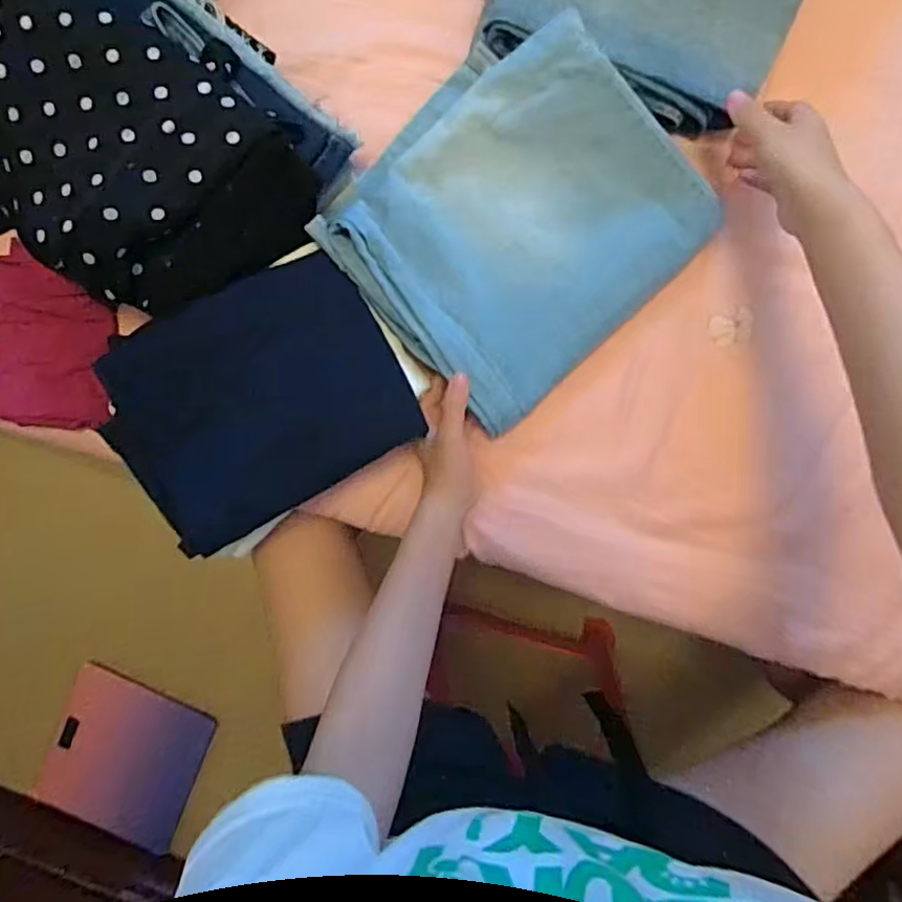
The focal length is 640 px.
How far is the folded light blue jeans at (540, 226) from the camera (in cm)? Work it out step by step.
Edges: (394, 334), (643, 104)
Real span ≈ 28.2 cm
Span in the image = sqrt((643 - 394)^2 + (334 - 104)^2) = 339 px
Distance = focal length * real span / span in the image = 640 * 28.2 / 339 = 53.2 cm
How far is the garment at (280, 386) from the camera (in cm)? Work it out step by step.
Edges: (132, 475), (380, 323)
Real span ≈ 23.5 cm
Span in the image = sqrt((380 - 132)^2 + (475 - 323)^2) = 291 px
Distance = focal length * real span / span in the image = 640 * 23.5 / 291 = 51.7 cm
